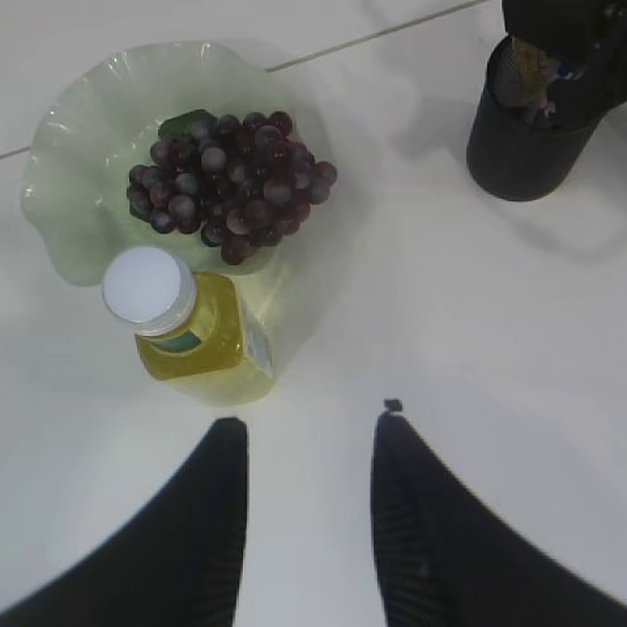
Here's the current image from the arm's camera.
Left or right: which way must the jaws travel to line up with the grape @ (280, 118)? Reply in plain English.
I'm going with left.
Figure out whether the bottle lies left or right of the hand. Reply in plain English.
Looks like left.
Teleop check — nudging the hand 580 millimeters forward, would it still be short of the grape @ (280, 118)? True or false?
false
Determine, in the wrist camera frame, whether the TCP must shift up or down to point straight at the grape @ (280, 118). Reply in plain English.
Move up in the image.
